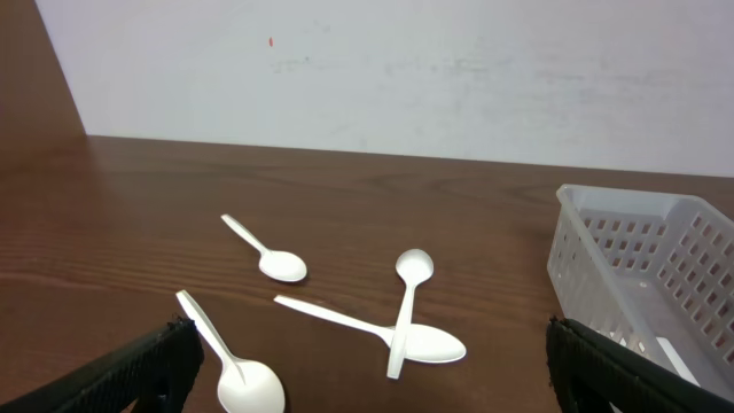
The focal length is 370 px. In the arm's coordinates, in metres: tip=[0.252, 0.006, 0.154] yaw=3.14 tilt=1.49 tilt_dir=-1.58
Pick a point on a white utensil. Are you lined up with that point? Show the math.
White utensil: at (250, 394)
Going straight down, the gripper lands: below the image
Error right in the image: about -0.070 m
Error up in the image: about 0.083 m
Image right, in the arm's axes = (cos(yaw), sin(yaw)) = (cos(3.14), sin(3.14)) = (-1.000, 0.002)
Image up, in the arm's axes = (-sin(yaw), cos(yaw)) = (-0.002, -1.000)
Move = error right * image right + error up * image up = -0.070 * (-1.000, 0.002) + 0.083 * (-0.002, -1.000) = (0.070, -0.083) m
Goal = tip + move = (0.252, 0.006) + (0.070, -0.083) = (0.322, -0.077) m
Distance to move = sqrt(0.070^2 + (-0.083)^2) = 0.109 m
Lined up (within 0.02 m)? 0.109 >= 0.02, so no
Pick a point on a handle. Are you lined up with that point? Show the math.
Handle: at (398, 343)
Going straight down, the gripper lands: below the image
Error right in the image: about 0.031 m
Error up in the image: about 0.124 m
Image right, in the arm's axes = (cos(yaw), sin(yaw)) = (cos(3.14), sin(3.14)) = (-1.000, 0.002)
Image up, in the arm's axes = (-sin(yaw), cos(yaw)) = (-0.002, -1.000)
Move = error right * image right + error up * image up = 0.031 * (-1.000, 0.002) + 0.124 * (-0.002, -1.000) = (-0.031, -0.124) m
Goal = tip + move = (0.252, 0.006) + (-0.031, -0.124) = (0.221, -0.118) m
Distance to move = sqrt((-0.031)^2 + (-0.124)^2) = 0.128 m
Lined up (within 0.02 m)? 0.128 >= 0.02, so no
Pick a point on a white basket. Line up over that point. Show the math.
White basket: at (640, 262)
Going straight down, the gripper lands: below the image
Error right in the image: about 0.276 m
Error up in the image: about 0.219 m
Image right, in the arm's axes = (cos(yaw), sin(yaw)) = (cos(3.14), sin(3.14)) = (-1.000, 0.002)
Image up, in the arm's axes = (-sin(yaw), cos(yaw)) = (-0.002, -1.000)
Move = error right * image right + error up * image up = 0.276 * (-1.000, 0.002) + 0.219 * (-0.002, -1.000) = (-0.276, -0.218) m
Goal = tip + move = (0.252, 0.006) + (-0.276, -0.218) = (-0.024, -0.212) m
Distance to move = sqrt((-0.276)^2 + (-0.218)^2) = 0.352 m
Lined up to begin with (within 0.02 m)? 0.352 >= 0.02, so no
